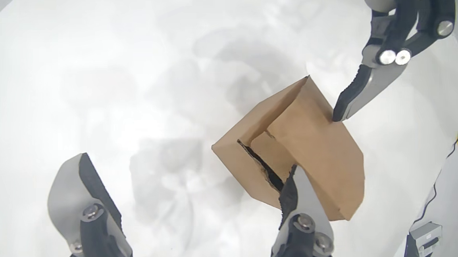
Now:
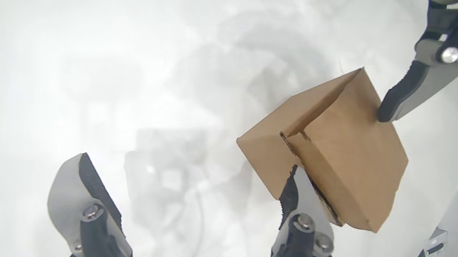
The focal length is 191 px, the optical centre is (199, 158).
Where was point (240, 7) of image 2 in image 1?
[216, 24]
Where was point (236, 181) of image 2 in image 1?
[223, 183]
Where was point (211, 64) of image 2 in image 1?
[193, 77]
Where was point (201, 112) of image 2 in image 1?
[186, 121]
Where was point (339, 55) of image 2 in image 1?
[309, 62]
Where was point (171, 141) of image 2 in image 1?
[159, 149]
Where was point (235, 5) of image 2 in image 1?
[211, 23]
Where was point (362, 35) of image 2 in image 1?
[330, 42]
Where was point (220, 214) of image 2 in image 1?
[210, 215]
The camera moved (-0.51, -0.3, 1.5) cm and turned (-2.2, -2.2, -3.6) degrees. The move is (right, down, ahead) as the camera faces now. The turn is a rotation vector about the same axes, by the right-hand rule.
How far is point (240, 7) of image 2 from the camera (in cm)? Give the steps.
In image 1: (216, 24)
Lens distortion: too large to triangulate
Depth ≈ 18.8 cm
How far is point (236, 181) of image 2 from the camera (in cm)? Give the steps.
In image 1: (223, 183)
Lens distortion: small
Without the rotation = (223, 183) rotated by (2.2, 2.2, 3.6) degrees = (229, 177)
Shift in x = 229 − 236 = -7 px, too small to triangulate
Depth ≈ 19.8 cm
